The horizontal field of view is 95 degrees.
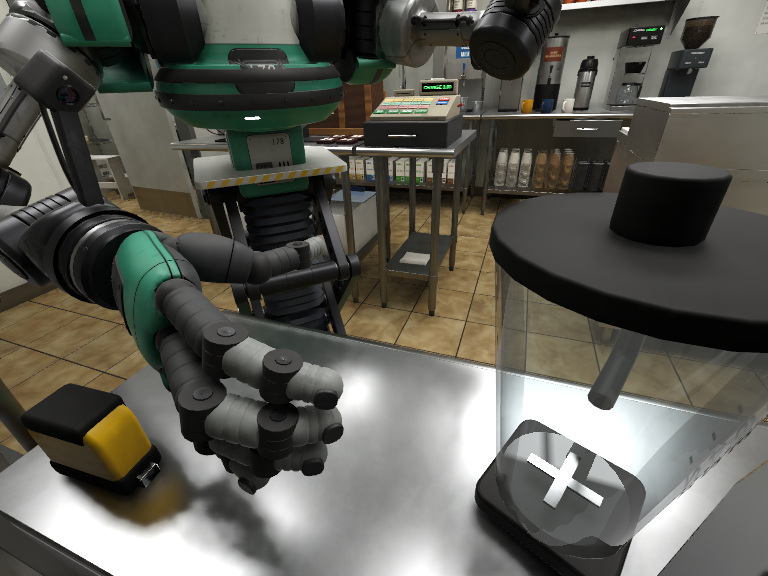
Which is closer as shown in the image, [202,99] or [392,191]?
[202,99]

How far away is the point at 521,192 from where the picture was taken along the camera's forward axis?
10.445 ft

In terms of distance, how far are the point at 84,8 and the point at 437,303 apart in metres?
1.819

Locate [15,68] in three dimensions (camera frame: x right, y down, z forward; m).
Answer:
(-0.475, -0.283, 0.455)

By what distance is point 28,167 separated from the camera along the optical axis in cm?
216.1

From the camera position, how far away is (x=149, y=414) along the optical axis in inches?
13.76

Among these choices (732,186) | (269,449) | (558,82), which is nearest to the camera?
(269,449)

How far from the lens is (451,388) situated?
0.366 metres

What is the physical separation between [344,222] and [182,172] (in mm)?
2316

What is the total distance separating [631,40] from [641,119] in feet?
5.673

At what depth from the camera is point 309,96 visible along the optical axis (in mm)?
590

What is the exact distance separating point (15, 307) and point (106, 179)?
292.1 centimetres

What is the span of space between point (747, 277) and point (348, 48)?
0.708m

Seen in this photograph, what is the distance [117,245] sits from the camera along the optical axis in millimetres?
213

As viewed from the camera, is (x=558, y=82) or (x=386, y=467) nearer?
(x=386, y=467)

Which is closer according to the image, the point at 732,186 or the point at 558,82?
the point at 732,186

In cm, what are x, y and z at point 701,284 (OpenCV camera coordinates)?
(10.8, -0.1, 12.0)

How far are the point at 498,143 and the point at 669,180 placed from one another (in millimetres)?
3950

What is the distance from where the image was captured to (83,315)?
207.7cm

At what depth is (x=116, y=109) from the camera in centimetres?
332.8

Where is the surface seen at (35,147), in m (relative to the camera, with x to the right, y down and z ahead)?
(-2.150, -0.867, 2.178)

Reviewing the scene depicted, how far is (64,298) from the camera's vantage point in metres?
2.260

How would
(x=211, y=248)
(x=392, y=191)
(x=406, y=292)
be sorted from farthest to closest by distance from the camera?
1. (x=392, y=191)
2. (x=406, y=292)
3. (x=211, y=248)
